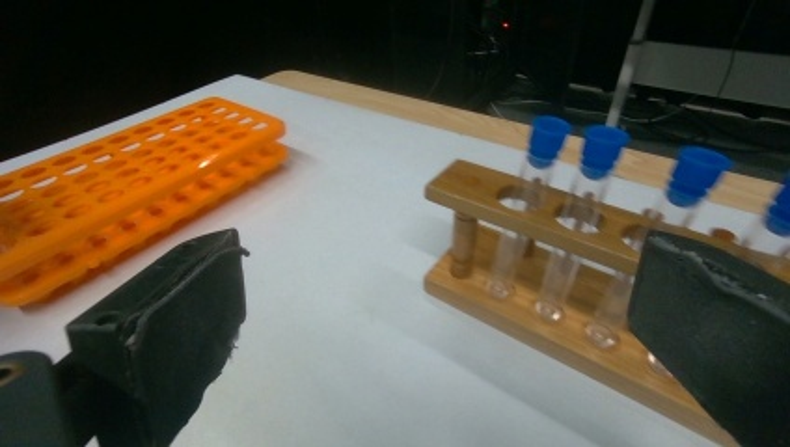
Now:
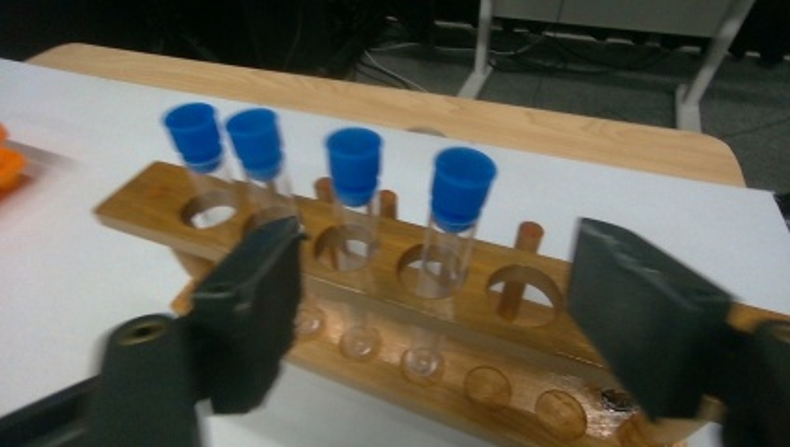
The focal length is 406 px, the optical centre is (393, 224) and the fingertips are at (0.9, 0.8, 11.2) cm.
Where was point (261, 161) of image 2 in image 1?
[604, 163]
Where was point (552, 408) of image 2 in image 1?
out of view
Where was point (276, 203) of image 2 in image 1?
[575, 202]
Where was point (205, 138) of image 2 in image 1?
[558, 142]
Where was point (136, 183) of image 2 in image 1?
[450, 172]
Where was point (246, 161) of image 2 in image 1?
[591, 161]
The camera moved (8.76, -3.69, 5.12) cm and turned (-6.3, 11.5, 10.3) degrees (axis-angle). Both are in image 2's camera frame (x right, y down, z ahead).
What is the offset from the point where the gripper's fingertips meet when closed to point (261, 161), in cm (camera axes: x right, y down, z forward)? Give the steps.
Match in image 1: (604, 163)
Lens distortion: small
Corrected for the turn = (604, 163) rotated by (6.3, -11.5, -10.3) degrees = (496, 95)
Disparity in x = 496 - 261 = 235 px
Pixels from centre = 496 - 393 = 103 px
Depth = (focal length * move right - pixels from centre * move ahead) / disparity = (406 * 8.76 - 103 * 5.12) / 235 = (3556.56 - 527.36) / 235 = 3029.2 / 235 = 12.9 cm
Right of the camera = (x - centre x) * depth / focal length = (261 - 393) * 12.9 / 406 = -4.2 cm
Down from the camera = (y - centre y) * depth / focal length = (161 - 224) * 12.9 / 406 = -2.0 cm
Offset = (right, down, depth) - fingertips = (-4.2, -2.0, 12.9) - (0.9, 0.8, 11.2) = (-5.1, -2.8, 1.7) cm
Between the fingers? no
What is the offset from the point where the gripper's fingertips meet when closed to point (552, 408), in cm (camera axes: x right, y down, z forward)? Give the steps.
Match in image 1: out of view, so can't triangulate
Depth: about 16.6 cm
Right of the camera = (x - centre x) * depth / focal length = (552 - 393) * 16.6 / 406 = 6.5 cm
Down from the camera = (y - centre y) * depth / focal length = (408 - 224) * 16.6 / 406 = 7.5 cm
Offset = (right, down, depth) - fingertips = (6.5, 7.5, 16.6) - (0.9, 0.8, 11.2) = (5.6, 6.7, 5.4) cm
Between the fingers? no
